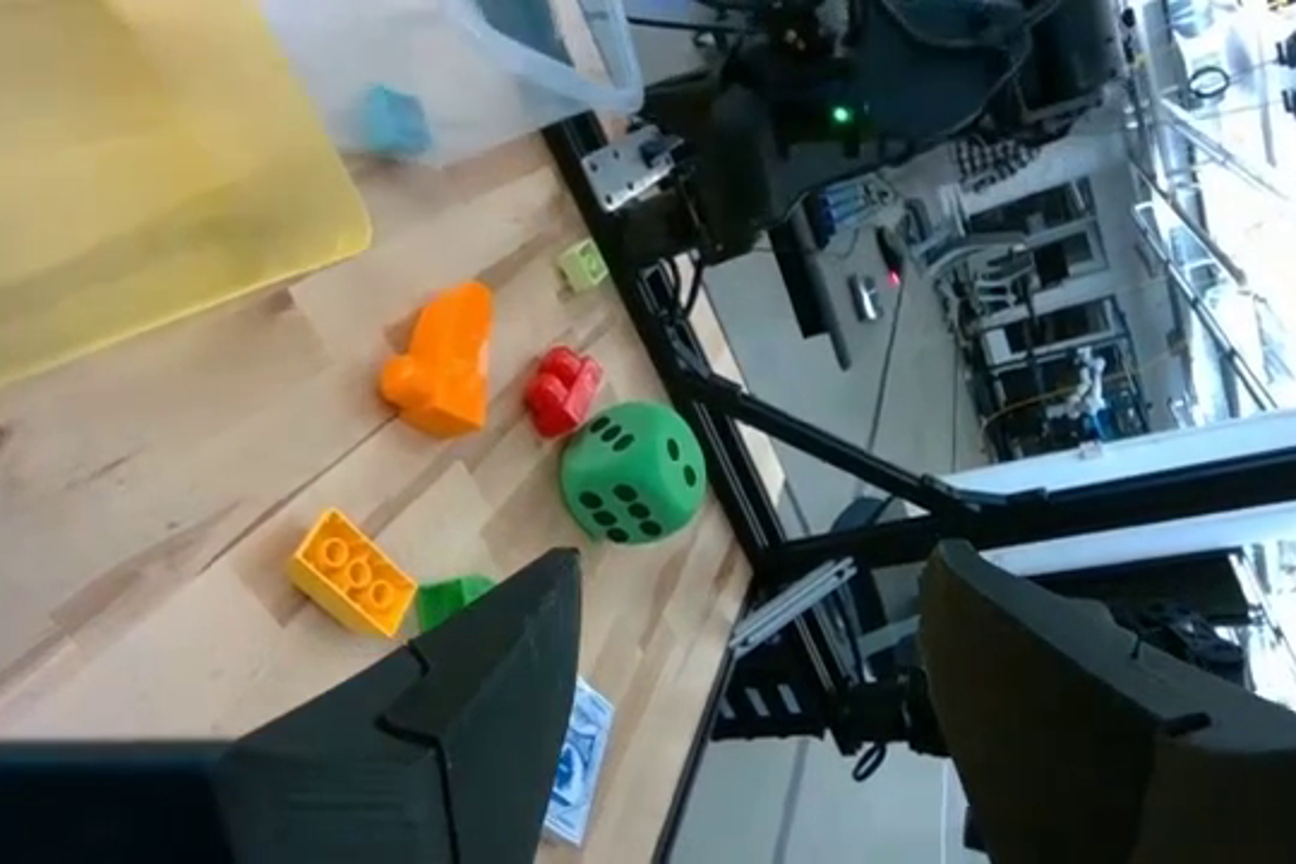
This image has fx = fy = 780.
Which half of the photo would you search to find the yellow block at pixel x=344, y=572, right or left? -> left
Would the horizontal pixel coordinate of the centre be larger than that of the green block at pixel x=440, y=591? -> yes
Suppose a caption reads 'the green die at pixel x=632, y=464 appears on the right side of the yellow block at pixel x=344, y=572'. Is the caption in error? -> no
If air were blown at the green block at pixel x=440, y=591 from the photo's middle outward, which way would the green block at pixel x=440, y=591 be pushed, right or left? -> left
